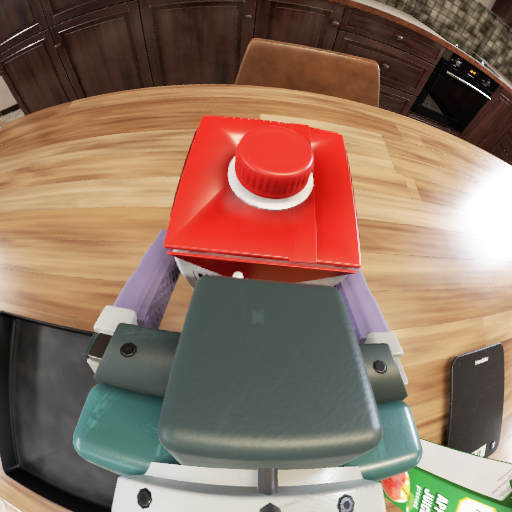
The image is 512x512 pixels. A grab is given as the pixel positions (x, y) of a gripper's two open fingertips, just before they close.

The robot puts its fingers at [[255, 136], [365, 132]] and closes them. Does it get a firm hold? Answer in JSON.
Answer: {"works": false, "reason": "finger_hits_object"}

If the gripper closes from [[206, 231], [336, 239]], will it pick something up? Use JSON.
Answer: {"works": false, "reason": "misses"}

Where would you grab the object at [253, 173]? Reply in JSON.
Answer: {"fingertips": [[206, 160], [335, 185]]}

